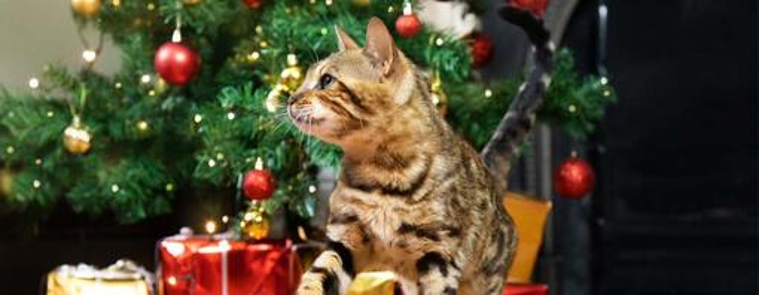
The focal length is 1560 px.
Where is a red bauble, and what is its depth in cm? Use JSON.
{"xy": [176, 63], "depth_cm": 220.2}
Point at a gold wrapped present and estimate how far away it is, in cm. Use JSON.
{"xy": [527, 233], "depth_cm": 236.7}
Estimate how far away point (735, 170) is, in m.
2.71
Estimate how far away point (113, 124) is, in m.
2.36
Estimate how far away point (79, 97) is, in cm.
234.6
